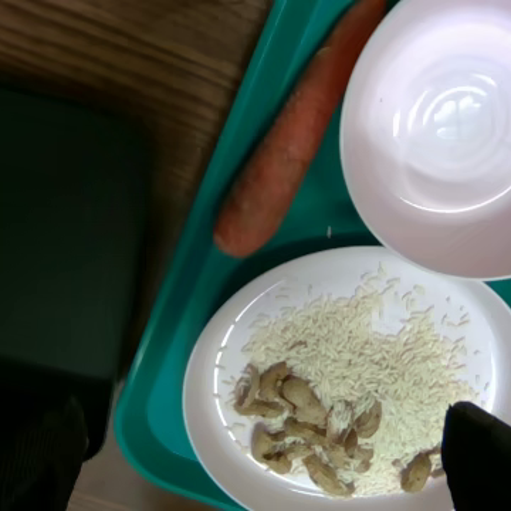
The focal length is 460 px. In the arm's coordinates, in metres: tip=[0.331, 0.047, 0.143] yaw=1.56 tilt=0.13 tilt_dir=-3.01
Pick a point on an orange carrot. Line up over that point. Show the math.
Orange carrot: pixel (256, 206)
Going straight down, the gripper lands at: (268, 244)
Gap right in the image ≈ -0.005 m
Gap up in the image ≈ 0.019 m
Image right, in the arm's axes = (cos(yaw), sin(yaw)) = (cos(1.56), sin(1.56)) = (0.011, 1.000)
Image up, in the arm's axes = (-sin(yaw), cos(yaw)) = (-1.000, 0.011)
Move = gap right × image right + gap up × image up = -0.005 × (0.011, 1.000) + 0.019 × (-1.000, 0.011) = (-0.019, -0.005) m
Goal = tip + move = (0.331, 0.047) + (-0.019, -0.005) = (0.312, 0.042) m
Length of the move = √((-0.019)² + (-0.005)²) = 0.01965 m
Lined up to begin with (within 0.02 m)? 0.01965 < 0.02, so yes
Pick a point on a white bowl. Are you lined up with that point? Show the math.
White bowl: pixel (508, 104)
Going straight down, the gripper lands at: (268, 244)
Gap right in the image ≈ 0.108 m
Gap up in the image ≈ 0.063 m
Image right, in the arm's axes = (cos(yaw), sin(yaw)) = (cos(1.56), sin(1.56)) = (0.011, 1.000)
Image up, in the arm's axes = (-sin(yaw), cos(yaw)) = (-1.000, 0.011)
Move = gap right × image right + gap up × image up = 0.108 × (0.011, 1.000) + 0.063 × (-1.000, 0.011) = (-0.062, 0.109) m
Goal = tip + move = (0.331, 0.047) + (-0.062, 0.109) = (0.269, 0.156) m
Length of the move = √((-0.062)² + 0.109²) = 0.125 m
Lined up (within 0.02 m)? 0.125 ≥ 0.02, so no
